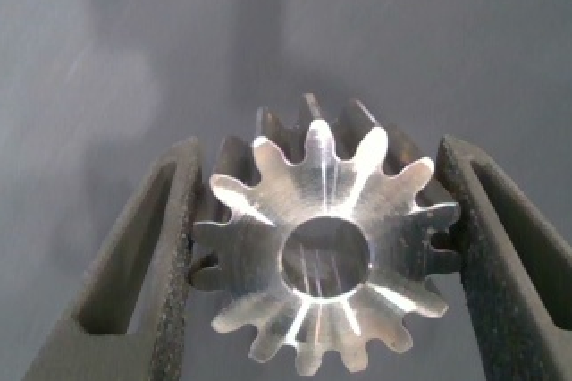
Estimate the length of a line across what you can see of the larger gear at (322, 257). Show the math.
Physical size: about 4.4 cm
Edges: (295, 348), (367, 113)
Size in the image = sqrt((367 - 295)^2 + (348 - 113)^2) = 246 px
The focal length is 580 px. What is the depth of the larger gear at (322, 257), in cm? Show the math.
Depth = focal length * physical size / size in the image = 580 * 4.4 / 246 = 10.4 cm
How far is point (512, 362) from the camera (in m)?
0.08
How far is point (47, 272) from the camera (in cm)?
21.9
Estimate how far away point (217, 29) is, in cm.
19.3
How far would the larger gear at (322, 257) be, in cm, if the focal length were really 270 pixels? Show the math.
Depth = focal length * physical size / size in the image = 270 * 4.4 / 246 = 4.8 cm
